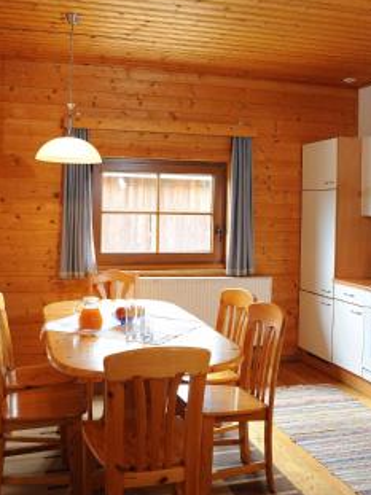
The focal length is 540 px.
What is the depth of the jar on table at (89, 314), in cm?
284.0
